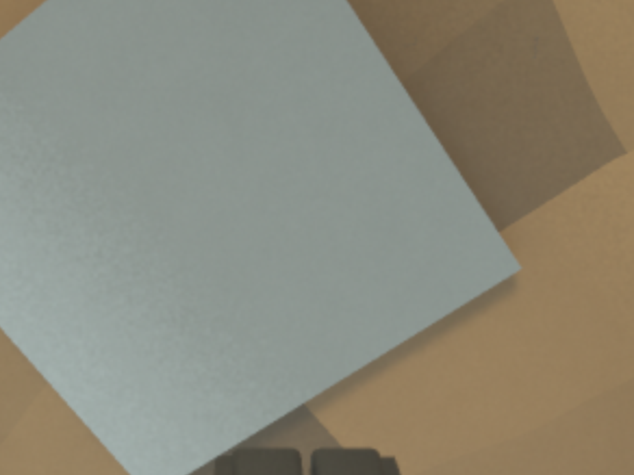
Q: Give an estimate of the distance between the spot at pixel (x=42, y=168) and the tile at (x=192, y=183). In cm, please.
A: Approx. 3.3 cm
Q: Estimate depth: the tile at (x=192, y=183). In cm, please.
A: Approx. 20.8 cm
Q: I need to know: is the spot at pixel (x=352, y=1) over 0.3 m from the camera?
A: No
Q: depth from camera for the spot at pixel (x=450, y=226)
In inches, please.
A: Approx. 8.4 in
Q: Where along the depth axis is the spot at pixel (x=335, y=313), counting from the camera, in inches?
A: Approx. 8.6 in
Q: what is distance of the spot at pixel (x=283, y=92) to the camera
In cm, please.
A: Approx. 20.3 cm
